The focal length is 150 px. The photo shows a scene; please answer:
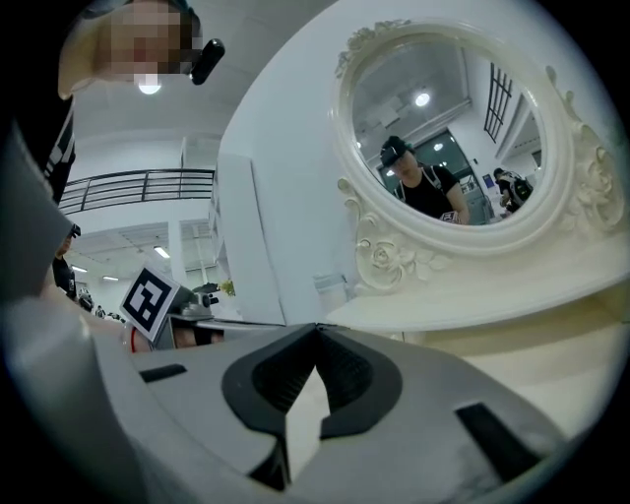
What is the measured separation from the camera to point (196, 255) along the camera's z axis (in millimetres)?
3356

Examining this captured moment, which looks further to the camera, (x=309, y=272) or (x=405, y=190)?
(x=309, y=272)

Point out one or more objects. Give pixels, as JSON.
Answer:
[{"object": "mirror", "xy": [452, 129]}]

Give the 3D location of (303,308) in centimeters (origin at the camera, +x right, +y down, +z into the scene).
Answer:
(-5.7, 30.0, 70.9)

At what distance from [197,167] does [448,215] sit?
4.93 metres

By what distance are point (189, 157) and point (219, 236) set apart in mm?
4142

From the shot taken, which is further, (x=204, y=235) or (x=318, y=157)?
(x=204, y=235)

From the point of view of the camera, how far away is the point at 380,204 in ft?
1.01

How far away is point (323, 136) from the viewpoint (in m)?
0.48

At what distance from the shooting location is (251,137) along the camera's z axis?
3.356 feet

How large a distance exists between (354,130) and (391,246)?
352 millimetres

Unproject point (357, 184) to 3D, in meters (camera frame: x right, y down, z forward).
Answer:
(0.105, -0.159, 0.343)

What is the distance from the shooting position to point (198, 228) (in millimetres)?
3069

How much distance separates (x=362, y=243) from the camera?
367 millimetres

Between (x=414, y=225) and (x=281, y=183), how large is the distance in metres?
0.67

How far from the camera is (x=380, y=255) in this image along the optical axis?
0.32 m

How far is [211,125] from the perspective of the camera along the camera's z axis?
3.02 metres

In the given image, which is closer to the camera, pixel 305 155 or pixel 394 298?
pixel 394 298
